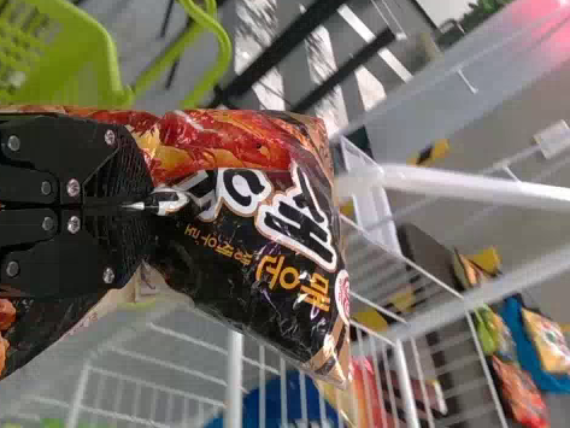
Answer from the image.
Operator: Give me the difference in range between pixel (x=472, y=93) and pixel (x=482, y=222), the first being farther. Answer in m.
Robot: Looks like 0.28 m.
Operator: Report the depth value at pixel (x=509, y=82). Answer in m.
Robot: Approximately 1.89 m.
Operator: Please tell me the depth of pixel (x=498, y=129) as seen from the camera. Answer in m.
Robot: Maybe 1.90 m.
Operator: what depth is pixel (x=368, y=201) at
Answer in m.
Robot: It's roughly 1.88 m from the lens.
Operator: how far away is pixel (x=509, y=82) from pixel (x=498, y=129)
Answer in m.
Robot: My estimate is 0.20 m.
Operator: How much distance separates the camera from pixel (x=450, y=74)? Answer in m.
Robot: Somewhere near 2.13 m.
